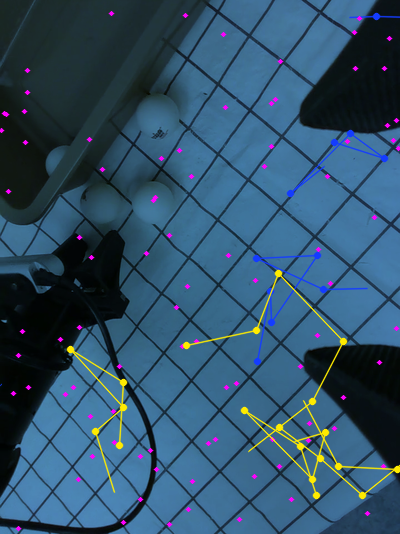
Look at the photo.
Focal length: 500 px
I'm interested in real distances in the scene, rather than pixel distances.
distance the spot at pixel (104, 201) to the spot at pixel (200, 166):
90 millimeters
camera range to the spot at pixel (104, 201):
434 millimeters
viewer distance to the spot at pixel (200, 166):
408 millimeters
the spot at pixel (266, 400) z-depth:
400 millimeters
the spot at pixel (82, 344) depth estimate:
471 millimeters
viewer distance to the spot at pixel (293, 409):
391 millimeters
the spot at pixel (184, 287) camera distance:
421 millimeters
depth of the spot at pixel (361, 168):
356 millimeters
